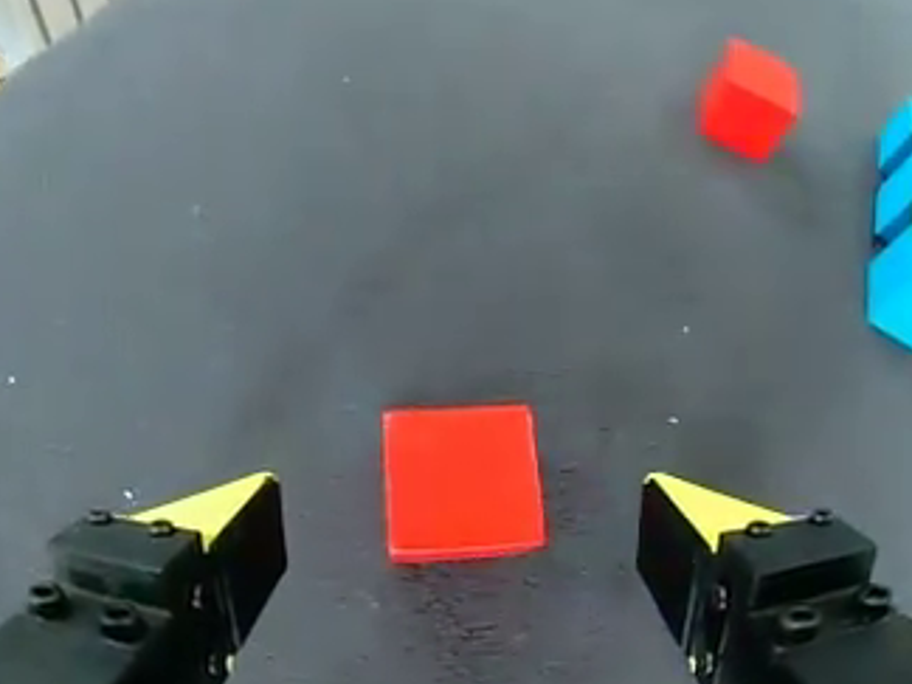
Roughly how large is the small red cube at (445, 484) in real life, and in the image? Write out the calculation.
True size ~ 2.9 cm
Opposite edges: (387, 487), (539, 480)
Size in the image = sqrt((539 - 387)**2 + (487 - 480)**2) = 152 px
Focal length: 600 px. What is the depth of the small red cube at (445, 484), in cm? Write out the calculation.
Distance from the camera = focal length * true size / size in the image = 600 * 2.9 / 152 = 11.4 cm
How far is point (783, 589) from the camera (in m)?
0.061
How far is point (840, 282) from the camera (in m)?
0.189
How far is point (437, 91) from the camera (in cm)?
20.0
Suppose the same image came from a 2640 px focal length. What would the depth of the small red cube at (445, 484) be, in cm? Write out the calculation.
Distance from the camera = focal length * true size / size in the image = 2640 * 2.9 / 152 = 50.4 cm
